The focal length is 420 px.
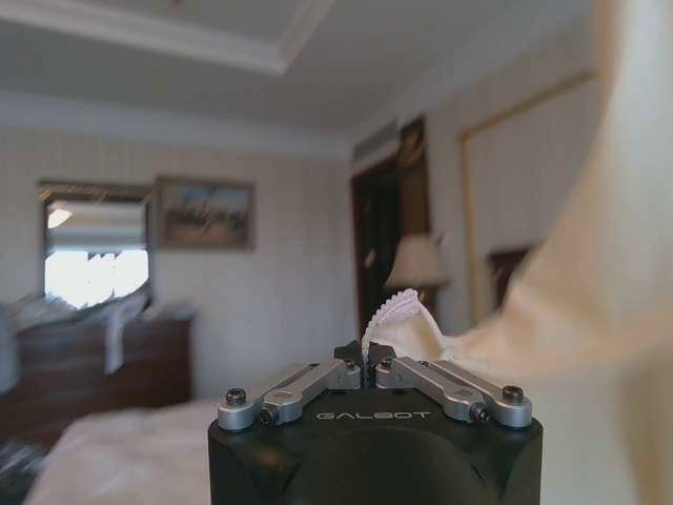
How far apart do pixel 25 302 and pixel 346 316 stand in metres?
2.468

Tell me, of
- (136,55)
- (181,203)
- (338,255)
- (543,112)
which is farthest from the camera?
(338,255)

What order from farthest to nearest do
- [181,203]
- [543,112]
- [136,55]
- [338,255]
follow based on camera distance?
[338,255], [181,203], [136,55], [543,112]

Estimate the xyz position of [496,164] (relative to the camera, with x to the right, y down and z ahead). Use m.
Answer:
(0.936, -0.554, 2.448)

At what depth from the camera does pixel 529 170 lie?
2247 millimetres

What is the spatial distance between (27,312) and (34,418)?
0.617 m

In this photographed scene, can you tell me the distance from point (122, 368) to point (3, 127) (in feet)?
6.211

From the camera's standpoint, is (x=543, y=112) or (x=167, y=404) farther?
(x=167, y=404)

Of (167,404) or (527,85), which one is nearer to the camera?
(527,85)

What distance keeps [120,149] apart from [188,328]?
1.521 m

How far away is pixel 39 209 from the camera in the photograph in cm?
290.9

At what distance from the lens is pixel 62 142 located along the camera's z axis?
3019 millimetres

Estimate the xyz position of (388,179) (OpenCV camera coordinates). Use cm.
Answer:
(43.9, -69.6, 366.5)

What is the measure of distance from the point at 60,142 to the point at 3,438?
199.4cm

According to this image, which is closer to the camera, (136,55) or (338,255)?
(136,55)

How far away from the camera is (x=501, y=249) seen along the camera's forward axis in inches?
92.71

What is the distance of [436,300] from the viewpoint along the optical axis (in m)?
2.937

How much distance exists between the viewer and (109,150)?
10.365 ft

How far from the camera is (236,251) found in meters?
3.530

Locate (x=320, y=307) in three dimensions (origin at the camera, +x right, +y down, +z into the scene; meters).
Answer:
(-0.172, 0.457, 3.831)

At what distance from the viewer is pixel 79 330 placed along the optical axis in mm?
2550

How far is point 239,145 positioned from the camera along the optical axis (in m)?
3.636

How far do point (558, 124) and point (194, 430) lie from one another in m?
2.139
